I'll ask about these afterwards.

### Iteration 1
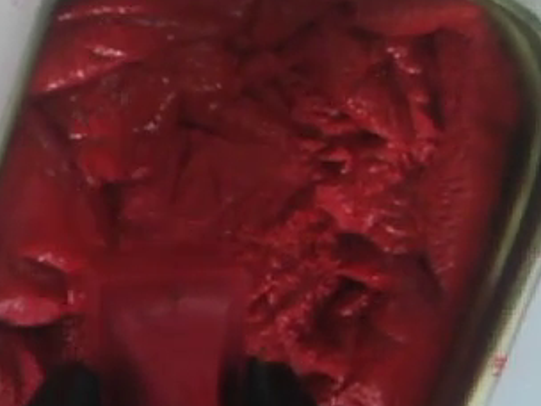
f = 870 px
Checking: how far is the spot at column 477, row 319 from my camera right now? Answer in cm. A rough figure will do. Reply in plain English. It's 17 centimetres away.
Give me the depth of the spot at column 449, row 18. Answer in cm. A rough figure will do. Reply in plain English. It's about 16 centimetres away.

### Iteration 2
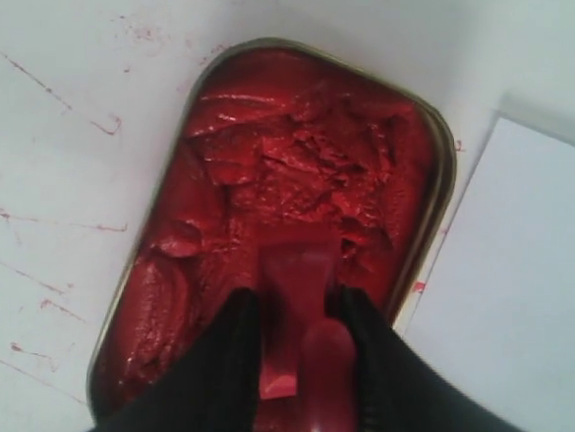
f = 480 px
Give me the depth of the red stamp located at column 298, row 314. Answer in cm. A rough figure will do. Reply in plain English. Its depth is about 10 centimetres.
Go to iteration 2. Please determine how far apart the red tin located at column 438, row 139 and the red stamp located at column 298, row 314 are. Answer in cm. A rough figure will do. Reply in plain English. It comes to 10 centimetres.
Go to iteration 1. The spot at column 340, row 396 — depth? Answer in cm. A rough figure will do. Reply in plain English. Roughly 16 centimetres.

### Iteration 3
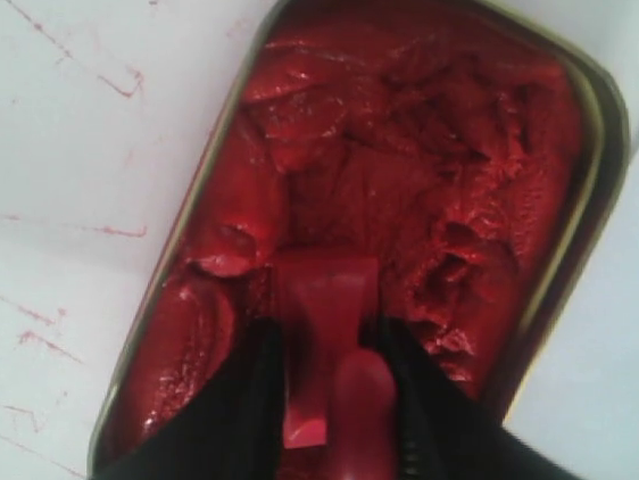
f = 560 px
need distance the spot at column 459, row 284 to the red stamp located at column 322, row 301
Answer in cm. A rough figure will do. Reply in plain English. Somewhere around 5 centimetres.
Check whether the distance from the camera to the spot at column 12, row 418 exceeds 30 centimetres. no
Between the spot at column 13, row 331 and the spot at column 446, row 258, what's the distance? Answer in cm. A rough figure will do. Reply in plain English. My estimate is 10 centimetres.
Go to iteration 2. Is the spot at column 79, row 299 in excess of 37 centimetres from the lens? no
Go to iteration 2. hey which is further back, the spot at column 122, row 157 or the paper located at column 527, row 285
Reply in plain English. The paper located at column 527, row 285 is the farther one.
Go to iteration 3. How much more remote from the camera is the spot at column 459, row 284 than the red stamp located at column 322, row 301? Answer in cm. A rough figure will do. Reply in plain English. Looks like 3 centimetres.
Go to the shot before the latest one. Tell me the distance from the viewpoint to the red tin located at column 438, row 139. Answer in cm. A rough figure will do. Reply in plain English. Somewhere near 17 centimetres.
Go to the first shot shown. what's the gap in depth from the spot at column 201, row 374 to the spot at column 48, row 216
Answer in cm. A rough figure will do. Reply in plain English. Around 4 centimetres, I think.
